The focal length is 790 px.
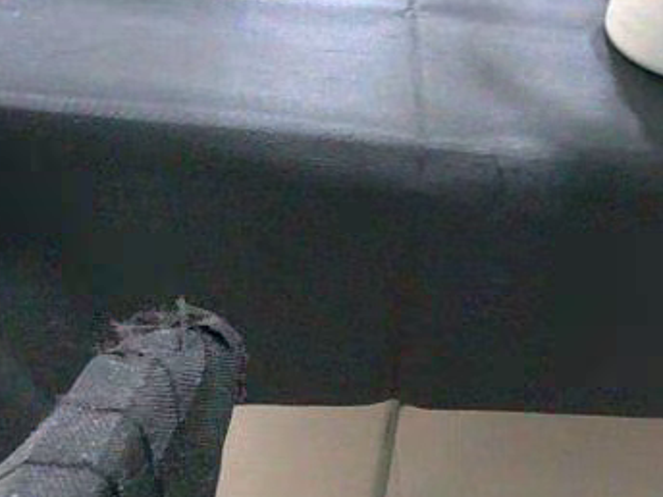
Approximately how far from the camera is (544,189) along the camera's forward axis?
21.0 cm

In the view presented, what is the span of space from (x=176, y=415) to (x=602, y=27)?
0.231 metres

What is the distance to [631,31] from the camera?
0.239 m

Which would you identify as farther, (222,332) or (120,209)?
(120,209)

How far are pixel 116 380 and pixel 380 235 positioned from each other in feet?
0.478

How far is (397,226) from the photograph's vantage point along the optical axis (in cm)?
21.8

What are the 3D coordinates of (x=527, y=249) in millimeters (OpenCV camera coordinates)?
(55, 1, 217)

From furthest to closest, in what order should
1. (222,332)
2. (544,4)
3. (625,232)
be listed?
(544,4) > (625,232) > (222,332)

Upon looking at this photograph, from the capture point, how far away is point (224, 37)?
0.805 feet

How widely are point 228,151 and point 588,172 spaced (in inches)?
3.83

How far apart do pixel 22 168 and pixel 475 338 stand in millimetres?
134

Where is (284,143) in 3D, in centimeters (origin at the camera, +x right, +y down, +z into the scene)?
(-1.2, -2.8, 21.5)

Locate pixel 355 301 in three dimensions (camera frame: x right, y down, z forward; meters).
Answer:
(0.007, 0.016, 0.233)

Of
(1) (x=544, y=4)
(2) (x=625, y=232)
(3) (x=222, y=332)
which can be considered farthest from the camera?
(1) (x=544, y=4)

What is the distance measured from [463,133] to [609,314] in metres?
0.069

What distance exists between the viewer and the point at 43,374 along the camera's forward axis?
0.260 m

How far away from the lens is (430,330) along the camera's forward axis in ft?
0.771

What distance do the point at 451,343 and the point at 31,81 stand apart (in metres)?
0.138

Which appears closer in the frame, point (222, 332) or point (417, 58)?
point (222, 332)

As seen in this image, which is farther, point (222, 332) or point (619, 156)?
point (619, 156)

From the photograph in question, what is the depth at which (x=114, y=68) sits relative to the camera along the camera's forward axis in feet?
0.755

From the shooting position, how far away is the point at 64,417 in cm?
7.4

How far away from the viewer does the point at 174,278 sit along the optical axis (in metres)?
0.235
